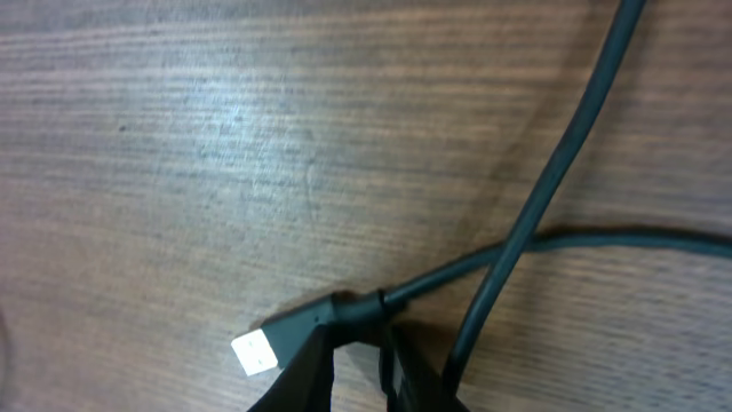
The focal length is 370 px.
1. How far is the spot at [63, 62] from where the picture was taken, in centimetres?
12.4 cm
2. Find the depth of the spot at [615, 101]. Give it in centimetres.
7.6 cm
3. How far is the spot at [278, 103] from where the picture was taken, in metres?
0.100 m
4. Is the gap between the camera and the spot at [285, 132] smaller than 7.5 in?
Yes
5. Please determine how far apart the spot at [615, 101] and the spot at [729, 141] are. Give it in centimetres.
2.1 cm
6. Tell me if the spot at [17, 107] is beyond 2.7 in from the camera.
Yes
